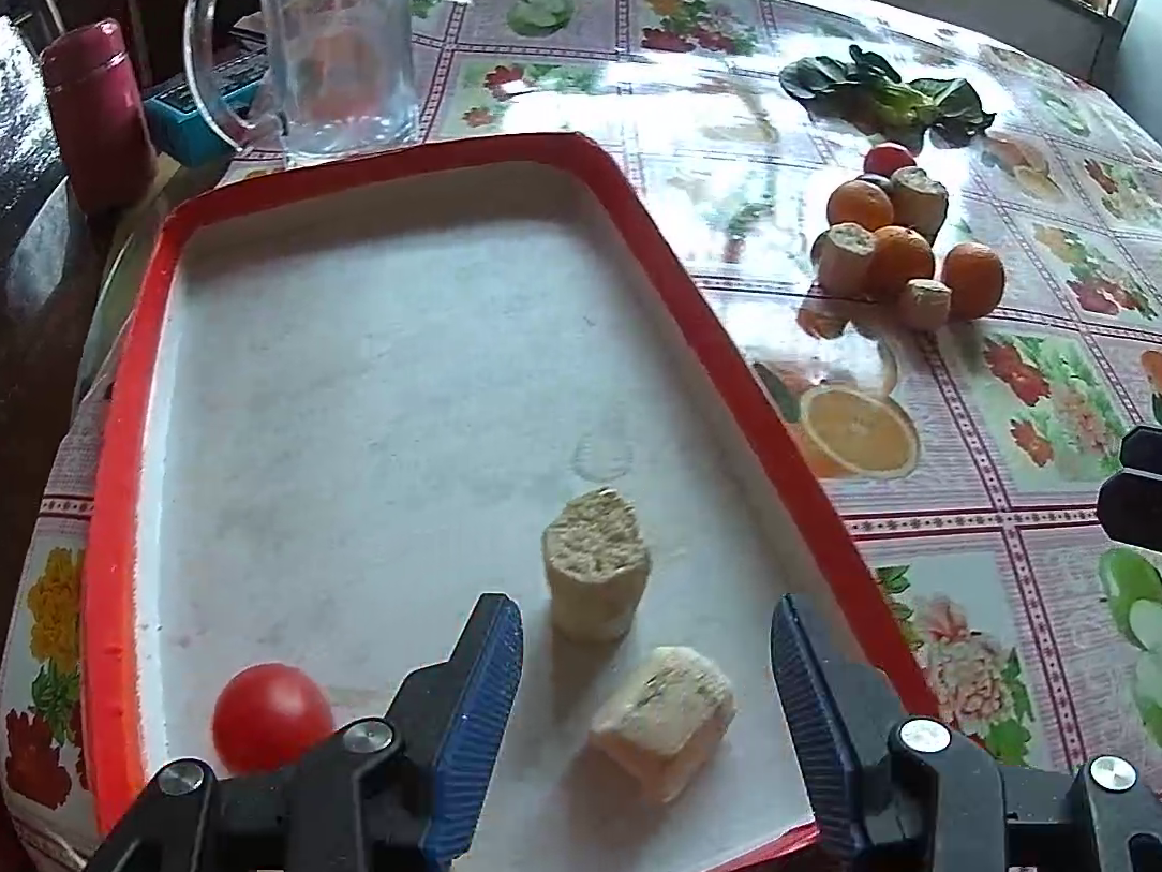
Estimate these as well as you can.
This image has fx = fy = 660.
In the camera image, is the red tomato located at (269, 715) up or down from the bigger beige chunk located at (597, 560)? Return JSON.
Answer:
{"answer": "down"}
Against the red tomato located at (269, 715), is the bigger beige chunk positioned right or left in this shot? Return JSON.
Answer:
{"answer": "right"}
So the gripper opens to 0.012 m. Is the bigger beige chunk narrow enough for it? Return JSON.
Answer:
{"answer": false}
